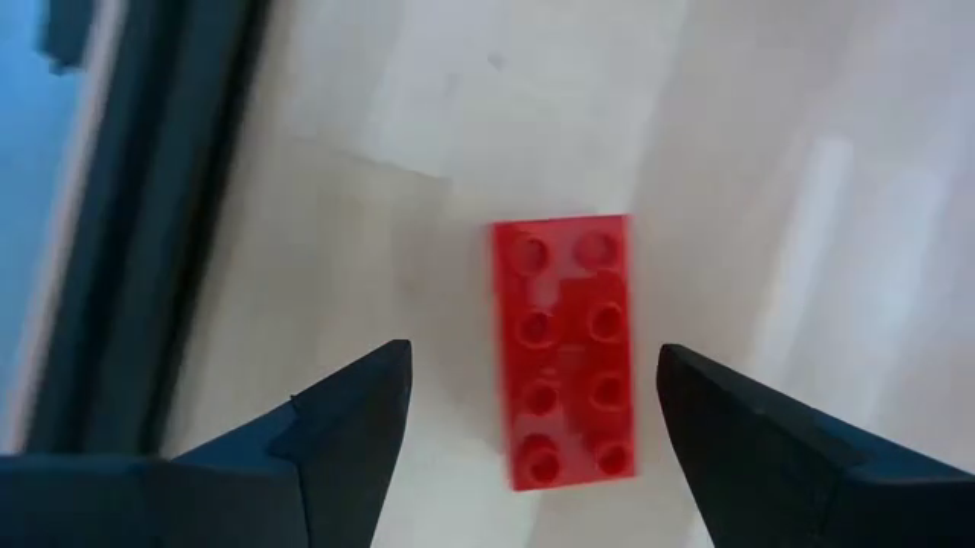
Seen from the camera, the red oblong block at pixel (564,350) lies at a depth of 11.5 centimeters.
The longest visible dimension of the red oblong block at pixel (564,350) is 6.4 centimeters.
The breadth of the red oblong block at pixel (564,350) is about 3.1 centimeters.
